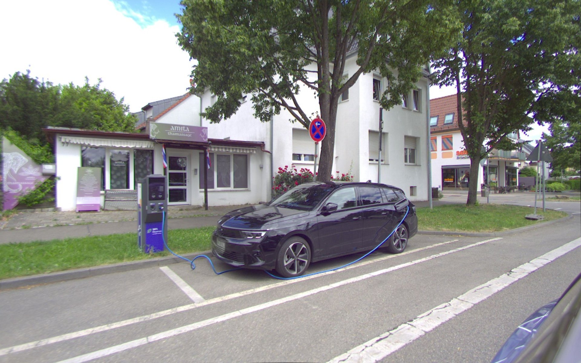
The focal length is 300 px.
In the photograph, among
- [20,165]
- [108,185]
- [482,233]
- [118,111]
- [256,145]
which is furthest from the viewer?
[118,111]

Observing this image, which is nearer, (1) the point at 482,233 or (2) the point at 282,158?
(1) the point at 482,233

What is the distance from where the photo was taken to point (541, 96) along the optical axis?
46.0 ft

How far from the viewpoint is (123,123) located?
1975cm

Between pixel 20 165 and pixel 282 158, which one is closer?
pixel 20 165

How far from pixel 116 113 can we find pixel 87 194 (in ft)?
36.9

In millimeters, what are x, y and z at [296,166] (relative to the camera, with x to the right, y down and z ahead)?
(473, -539, 15010)

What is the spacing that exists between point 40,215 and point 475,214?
15.0 meters

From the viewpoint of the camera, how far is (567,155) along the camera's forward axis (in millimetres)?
31594

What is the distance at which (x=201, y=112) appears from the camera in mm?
8042

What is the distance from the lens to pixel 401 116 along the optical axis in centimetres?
1728

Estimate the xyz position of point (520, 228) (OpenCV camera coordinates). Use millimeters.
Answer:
(6873, 1429, 8828)

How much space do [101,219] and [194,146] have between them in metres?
3.99

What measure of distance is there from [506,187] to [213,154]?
112ft

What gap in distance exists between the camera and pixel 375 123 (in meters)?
15.8

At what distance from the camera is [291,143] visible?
14806 mm

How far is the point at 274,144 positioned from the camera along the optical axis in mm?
14321

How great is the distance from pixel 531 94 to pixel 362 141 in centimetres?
827

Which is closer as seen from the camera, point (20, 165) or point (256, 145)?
point (20, 165)

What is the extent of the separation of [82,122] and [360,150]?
15.4 meters

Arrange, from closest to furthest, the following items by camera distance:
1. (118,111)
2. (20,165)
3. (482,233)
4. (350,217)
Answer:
(350,217), (482,233), (20,165), (118,111)

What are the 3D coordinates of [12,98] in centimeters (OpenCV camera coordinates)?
(-1260, -350, 1380)

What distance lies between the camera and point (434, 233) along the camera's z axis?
330 inches
